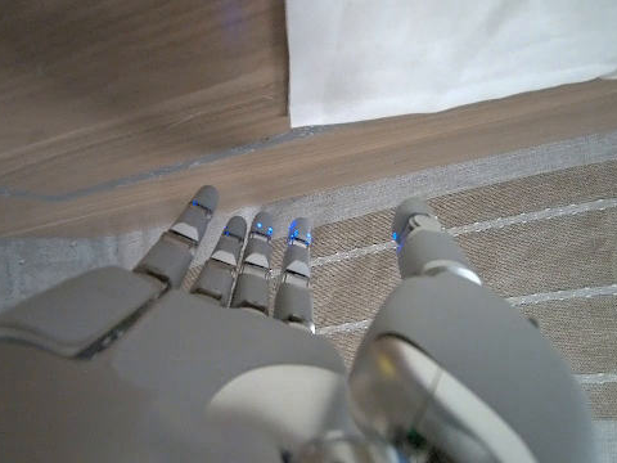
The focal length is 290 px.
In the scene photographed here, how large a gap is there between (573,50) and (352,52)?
136 mm

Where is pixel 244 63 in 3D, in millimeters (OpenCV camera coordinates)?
(-31, -74, 137)

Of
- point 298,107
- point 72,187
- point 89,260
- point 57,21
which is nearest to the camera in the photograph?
point 57,21

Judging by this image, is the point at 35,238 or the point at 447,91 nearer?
the point at 447,91

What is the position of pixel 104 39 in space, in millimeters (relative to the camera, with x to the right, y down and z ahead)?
(-78, -68, 106)

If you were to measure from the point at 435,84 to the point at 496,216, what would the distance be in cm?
34.3

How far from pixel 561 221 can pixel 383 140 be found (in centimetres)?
32.2

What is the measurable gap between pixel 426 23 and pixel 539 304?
17.51 inches

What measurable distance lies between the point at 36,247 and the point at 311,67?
21.36 inches

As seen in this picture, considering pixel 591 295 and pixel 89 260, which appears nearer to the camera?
pixel 591 295

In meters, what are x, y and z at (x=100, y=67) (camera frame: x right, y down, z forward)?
(-0.090, -0.065, 0.119)

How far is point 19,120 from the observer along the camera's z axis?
14.2 centimetres

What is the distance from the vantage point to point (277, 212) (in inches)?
19.99

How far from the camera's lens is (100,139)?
0.584 feet

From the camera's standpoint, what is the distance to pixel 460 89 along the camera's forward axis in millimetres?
185

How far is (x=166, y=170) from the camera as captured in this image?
253 millimetres

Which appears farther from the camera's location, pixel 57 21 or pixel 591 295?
pixel 591 295

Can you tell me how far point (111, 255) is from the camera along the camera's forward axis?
55.9 centimetres

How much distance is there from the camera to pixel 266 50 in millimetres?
132

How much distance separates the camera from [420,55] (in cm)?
15.1

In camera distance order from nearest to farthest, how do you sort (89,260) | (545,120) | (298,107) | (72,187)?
(298,107) → (72,187) → (545,120) → (89,260)

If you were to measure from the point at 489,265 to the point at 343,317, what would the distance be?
0.747ft

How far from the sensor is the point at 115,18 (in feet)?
0.324
